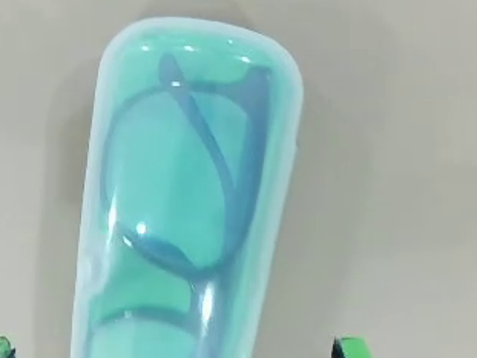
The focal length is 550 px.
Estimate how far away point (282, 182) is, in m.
0.187
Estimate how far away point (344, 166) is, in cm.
18.8
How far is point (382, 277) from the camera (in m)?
0.201
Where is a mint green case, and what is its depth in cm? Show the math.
Pixel: (184, 291)
Edge pixels: (78, 244), (268, 269)
Apparent span = √((268 - 78)² + (269 - 244)²) = 192 px
Physical span ≈ 6.6 cm
Depth = focal length · physical span / apparent span = 550 · 6.6 / 192 = 18.9 cm
